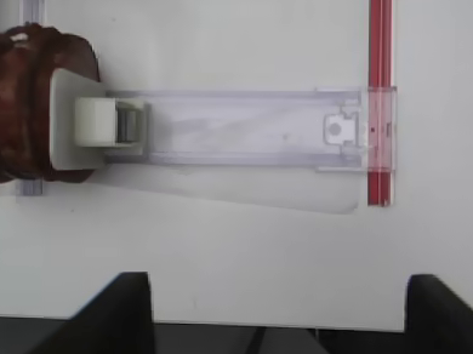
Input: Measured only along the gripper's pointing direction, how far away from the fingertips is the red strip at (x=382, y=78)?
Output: 16.3 cm
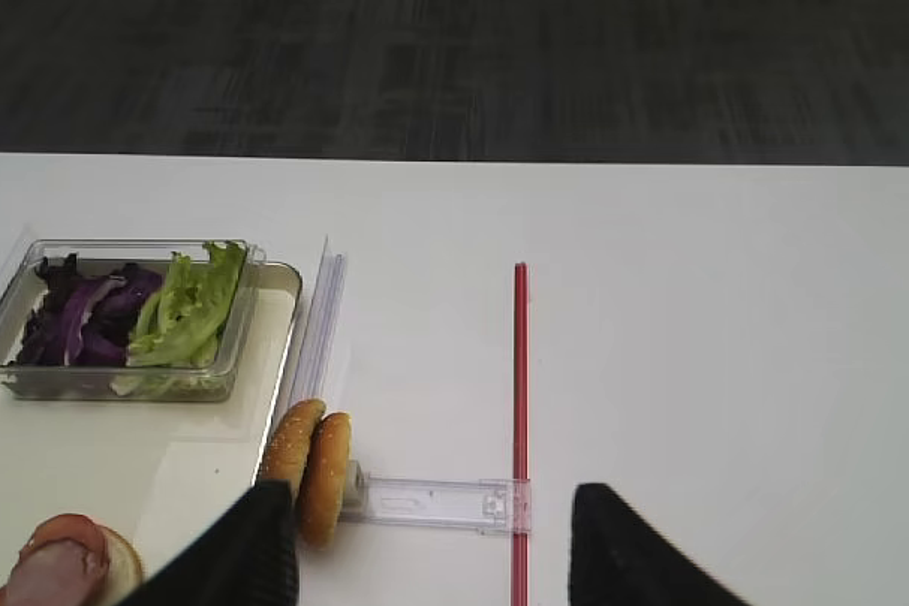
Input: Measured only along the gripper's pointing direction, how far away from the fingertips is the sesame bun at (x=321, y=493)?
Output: 28.1 cm
